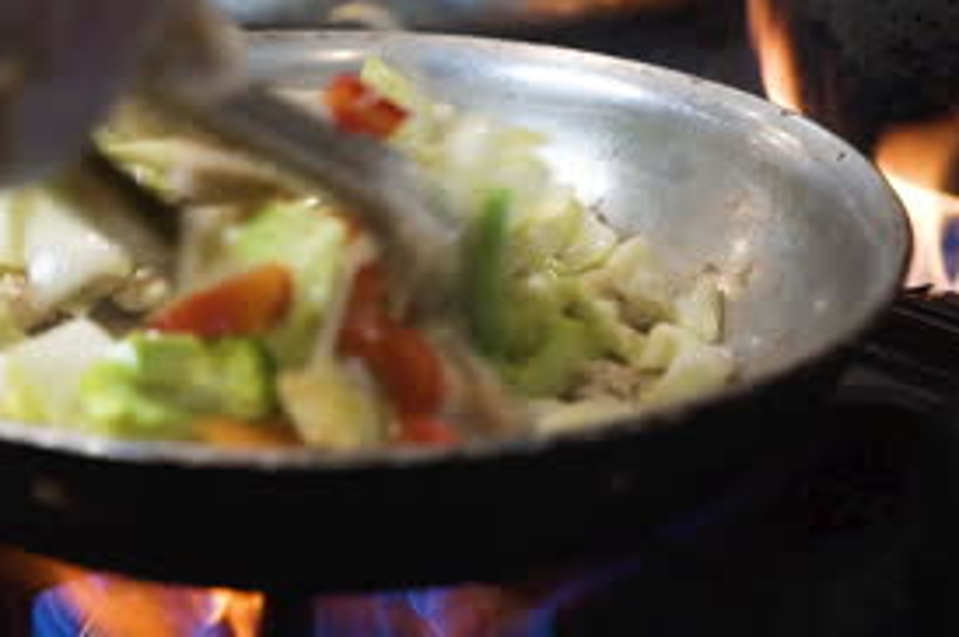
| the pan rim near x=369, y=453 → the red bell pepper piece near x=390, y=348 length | 75 millimetres. |
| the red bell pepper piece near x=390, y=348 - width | 16 millimetres. |
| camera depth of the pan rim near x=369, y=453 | 603 millimetres. |
